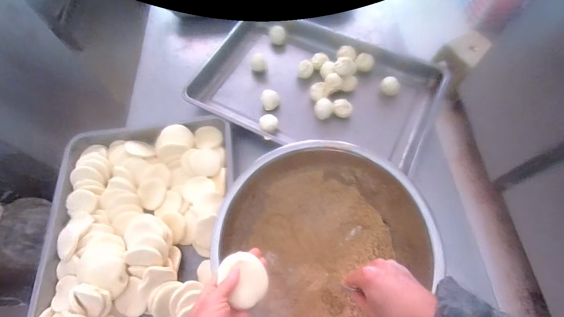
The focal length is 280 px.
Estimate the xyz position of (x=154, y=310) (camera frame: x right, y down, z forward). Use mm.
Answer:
(-235, 280, 517)

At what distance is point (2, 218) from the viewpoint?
3.614 feet

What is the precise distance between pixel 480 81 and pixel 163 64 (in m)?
1.420

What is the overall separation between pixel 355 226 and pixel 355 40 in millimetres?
500

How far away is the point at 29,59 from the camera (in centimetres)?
110.5

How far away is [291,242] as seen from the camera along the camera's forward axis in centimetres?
59.0

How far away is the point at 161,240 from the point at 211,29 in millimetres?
684

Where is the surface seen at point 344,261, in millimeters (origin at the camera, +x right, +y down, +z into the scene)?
(127, 207, 566)

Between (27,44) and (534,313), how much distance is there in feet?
7.912

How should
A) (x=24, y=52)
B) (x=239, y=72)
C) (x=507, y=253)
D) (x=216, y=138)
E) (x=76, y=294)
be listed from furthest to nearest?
(x=507, y=253) → (x=24, y=52) → (x=239, y=72) → (x=216, y=138) → (x=76, y=294)

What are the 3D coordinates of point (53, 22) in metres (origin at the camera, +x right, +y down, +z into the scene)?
(-1.582, -0.943, 1.944)

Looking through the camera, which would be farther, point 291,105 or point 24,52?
point 24,52

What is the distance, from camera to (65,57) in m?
1.271

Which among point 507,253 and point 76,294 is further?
point 507,253

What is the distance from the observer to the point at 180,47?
2.898ft

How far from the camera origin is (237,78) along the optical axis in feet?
2.727

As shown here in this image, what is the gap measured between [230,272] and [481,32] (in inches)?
72.94

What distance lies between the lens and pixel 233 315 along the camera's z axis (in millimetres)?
379

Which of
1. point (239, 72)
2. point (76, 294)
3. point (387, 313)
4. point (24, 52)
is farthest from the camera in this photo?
point (24, 52)

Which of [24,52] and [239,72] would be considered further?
[24,52]

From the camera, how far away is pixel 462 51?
1557 millimetres

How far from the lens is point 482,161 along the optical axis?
143.4 cm

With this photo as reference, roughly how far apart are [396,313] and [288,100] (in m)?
0.571
